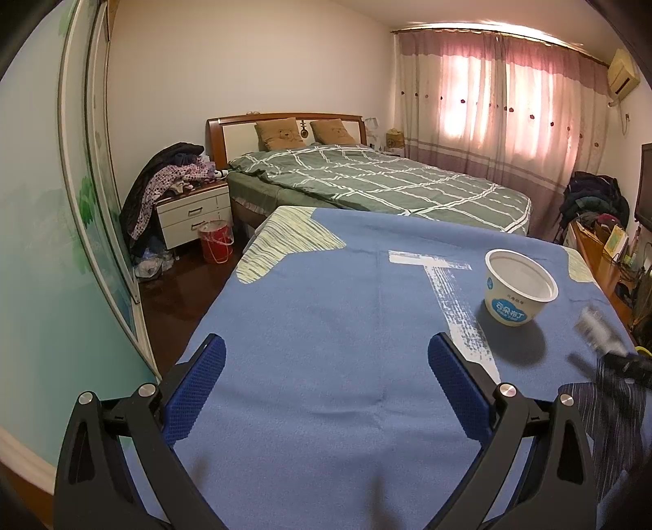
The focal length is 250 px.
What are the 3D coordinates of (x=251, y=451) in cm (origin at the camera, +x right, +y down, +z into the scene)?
(-4.4, 11.2, 12.0)

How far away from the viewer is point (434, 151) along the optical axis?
2.75 meters

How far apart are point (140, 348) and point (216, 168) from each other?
1595mm

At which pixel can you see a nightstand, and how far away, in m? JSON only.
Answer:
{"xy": [195, 212], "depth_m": 1.611}

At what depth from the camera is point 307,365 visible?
181 mm

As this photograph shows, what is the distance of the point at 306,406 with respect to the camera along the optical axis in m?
0.15

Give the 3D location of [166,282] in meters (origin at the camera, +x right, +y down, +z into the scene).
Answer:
(-1.084, 0.095, 1.491)

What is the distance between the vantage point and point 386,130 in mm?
3081

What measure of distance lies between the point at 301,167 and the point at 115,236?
52.91 inches

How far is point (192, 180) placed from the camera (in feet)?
5.05

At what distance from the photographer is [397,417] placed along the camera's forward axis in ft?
0.47

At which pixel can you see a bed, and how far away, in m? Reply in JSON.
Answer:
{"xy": [367, 183], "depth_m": 1.384}

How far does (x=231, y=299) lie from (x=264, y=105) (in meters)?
2.37

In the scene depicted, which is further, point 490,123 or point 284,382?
point 490,123

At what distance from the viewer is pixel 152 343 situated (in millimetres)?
1060

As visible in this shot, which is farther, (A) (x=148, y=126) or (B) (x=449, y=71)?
(B) (x=449, y=71)

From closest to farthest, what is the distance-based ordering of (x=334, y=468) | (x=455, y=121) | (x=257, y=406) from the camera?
(x=334, y=468) → (x=257, y=406) → (x=455, y=121)

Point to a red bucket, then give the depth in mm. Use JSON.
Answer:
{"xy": [216, 241], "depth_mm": 1609}

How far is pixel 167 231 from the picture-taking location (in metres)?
1.51

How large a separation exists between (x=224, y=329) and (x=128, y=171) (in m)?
2.07
